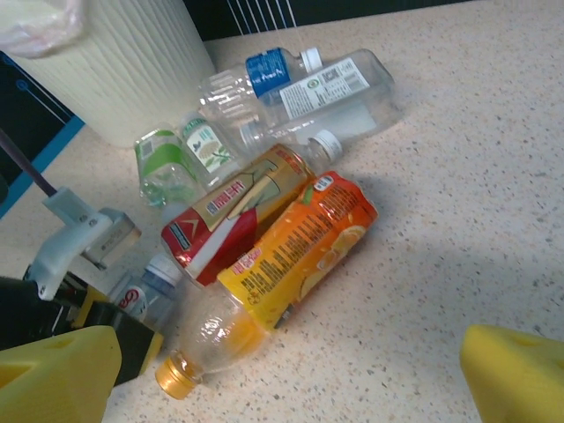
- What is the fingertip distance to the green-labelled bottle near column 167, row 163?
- Roughly 32.0 centimeters.
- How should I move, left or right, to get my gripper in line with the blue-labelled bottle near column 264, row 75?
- Left.
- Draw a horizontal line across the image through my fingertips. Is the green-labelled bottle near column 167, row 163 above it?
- Yes.
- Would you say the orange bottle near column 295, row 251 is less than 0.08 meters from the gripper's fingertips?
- No.
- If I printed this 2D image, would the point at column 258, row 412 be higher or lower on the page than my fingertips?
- Lower.
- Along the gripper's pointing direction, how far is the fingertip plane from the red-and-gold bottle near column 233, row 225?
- Roughly 18.2 centimeters.
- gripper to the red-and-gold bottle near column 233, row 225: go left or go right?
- Left.
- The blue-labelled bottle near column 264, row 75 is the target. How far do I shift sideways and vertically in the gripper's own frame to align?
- Left: 2.5 centimeters; up: 4.0 centimeters.
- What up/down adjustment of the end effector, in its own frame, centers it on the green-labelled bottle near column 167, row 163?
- Down: 4.3 centimeters.
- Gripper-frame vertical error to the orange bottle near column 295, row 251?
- Down: 6.1 centimeters.
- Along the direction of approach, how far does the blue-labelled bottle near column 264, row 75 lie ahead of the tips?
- Roughly 37.5 centimeters.
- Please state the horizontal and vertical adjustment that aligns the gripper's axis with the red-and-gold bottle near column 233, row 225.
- Left: 4.3 centimeters; down: 6.0 centimeters.
